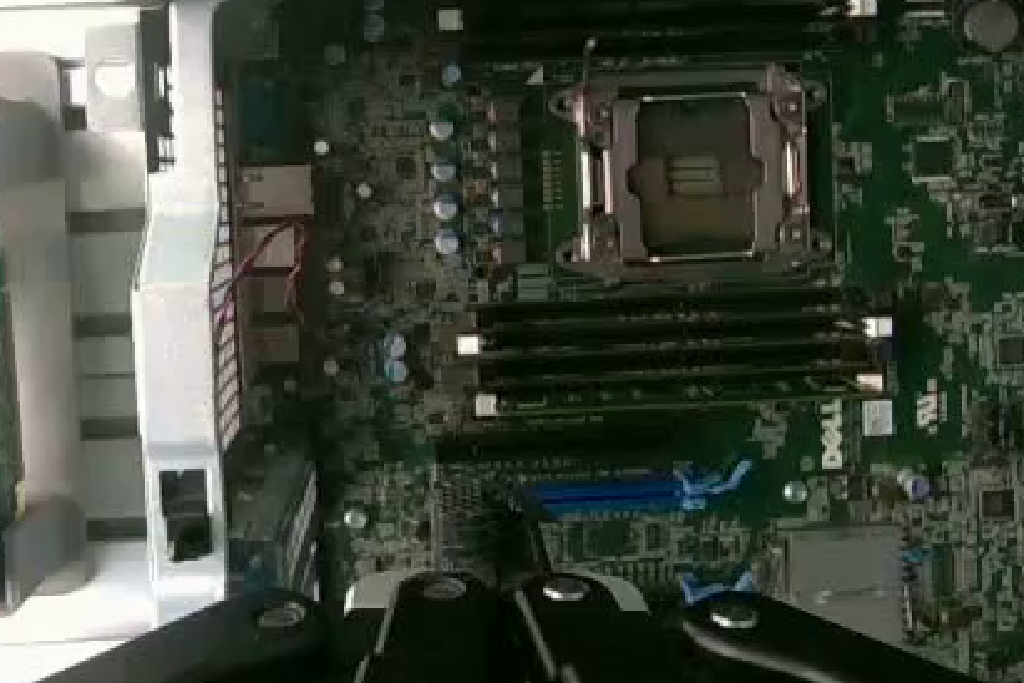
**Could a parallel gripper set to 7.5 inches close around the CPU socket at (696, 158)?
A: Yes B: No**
A: Yes

